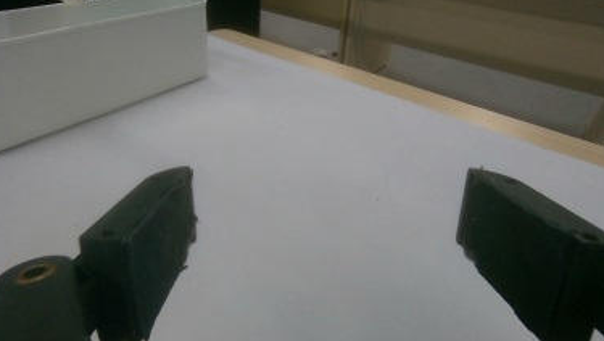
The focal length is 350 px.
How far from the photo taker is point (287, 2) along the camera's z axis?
1.895m

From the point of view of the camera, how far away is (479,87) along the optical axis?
2034 mm

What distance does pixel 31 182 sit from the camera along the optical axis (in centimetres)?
28.0

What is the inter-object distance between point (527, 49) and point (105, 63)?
1.482m

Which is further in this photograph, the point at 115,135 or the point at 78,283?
the point at 115,135

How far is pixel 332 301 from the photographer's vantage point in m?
0.213

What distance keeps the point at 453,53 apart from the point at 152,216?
5.445 feet

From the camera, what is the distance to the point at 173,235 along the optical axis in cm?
8.0

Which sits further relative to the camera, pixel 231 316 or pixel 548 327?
pixel 231 316

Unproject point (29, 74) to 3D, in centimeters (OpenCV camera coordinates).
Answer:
(-23.6, -8.3, 29.4)

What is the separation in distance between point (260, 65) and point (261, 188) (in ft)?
0.875

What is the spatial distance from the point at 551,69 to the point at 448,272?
144.0 centimetres

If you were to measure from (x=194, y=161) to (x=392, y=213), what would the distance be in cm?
17.7

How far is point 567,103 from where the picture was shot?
75.56 inches

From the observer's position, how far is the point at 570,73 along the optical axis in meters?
1.284

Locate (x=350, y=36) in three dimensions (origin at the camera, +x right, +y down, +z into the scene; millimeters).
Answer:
(245, -685, 1768)

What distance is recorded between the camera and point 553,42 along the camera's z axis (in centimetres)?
126.6

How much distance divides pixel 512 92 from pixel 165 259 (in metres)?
2.357

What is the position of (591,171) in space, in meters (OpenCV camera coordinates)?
(0.272, 0.001, 0.332)

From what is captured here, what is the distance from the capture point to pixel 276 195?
284 millimetres

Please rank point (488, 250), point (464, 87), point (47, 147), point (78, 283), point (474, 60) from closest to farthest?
point (78, 283), point (488, 250), point (47, 147), point (474, 60), point (464, 87)

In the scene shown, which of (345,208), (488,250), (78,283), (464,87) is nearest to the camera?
(78,283)

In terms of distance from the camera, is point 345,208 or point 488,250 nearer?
point 488,250
